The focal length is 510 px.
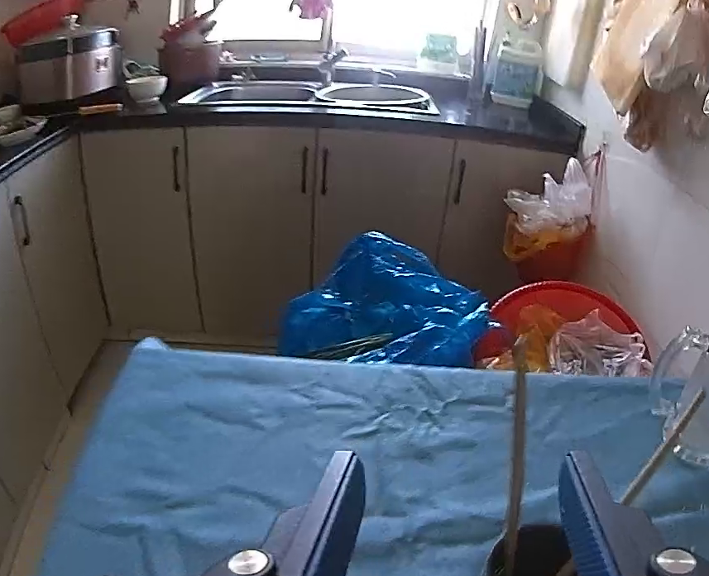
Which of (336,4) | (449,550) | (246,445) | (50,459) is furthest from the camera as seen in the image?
(336,4)

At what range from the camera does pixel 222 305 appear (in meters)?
1.576

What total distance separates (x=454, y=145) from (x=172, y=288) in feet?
3.133

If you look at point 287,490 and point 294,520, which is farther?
point 287,490

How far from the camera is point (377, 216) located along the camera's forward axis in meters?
1.407

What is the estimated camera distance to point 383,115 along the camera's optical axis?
128.6cm

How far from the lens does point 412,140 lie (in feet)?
4.261

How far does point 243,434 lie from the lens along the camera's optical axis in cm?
45.4

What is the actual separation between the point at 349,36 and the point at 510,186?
0.885 m

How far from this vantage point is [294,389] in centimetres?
50.8

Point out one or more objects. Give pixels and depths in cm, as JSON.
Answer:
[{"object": "blue-cloth bench", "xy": [203, 443], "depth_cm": 44.0}]

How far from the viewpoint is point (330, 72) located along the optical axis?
159.7 centimetres

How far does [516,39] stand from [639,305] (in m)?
1.055

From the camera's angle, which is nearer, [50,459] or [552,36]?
[50,459]

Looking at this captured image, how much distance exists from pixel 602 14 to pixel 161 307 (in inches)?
62.02

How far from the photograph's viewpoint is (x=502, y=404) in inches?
19.79

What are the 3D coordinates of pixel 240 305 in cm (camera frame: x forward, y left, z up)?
(157.1, 36.0, -4.9)

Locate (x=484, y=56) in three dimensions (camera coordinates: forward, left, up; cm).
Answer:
(158.6, -40.9, 80.7)
